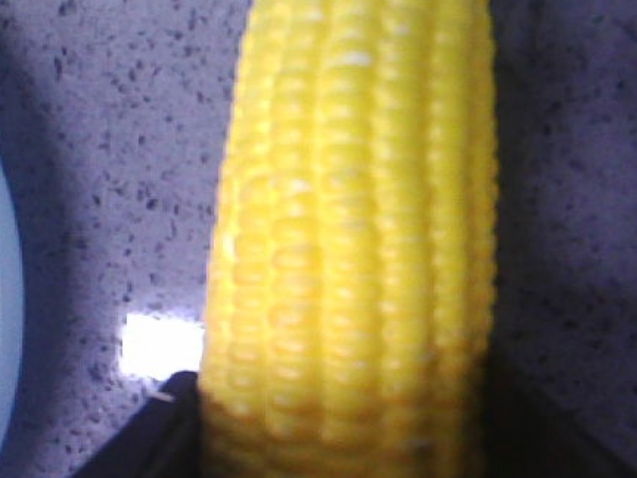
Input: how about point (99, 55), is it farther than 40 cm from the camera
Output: no
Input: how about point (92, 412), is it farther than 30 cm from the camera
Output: no
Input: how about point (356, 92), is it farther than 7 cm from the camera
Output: yes
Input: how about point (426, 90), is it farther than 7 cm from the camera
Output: yes
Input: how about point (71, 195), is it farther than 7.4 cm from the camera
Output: yes
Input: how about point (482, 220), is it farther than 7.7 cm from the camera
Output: yes
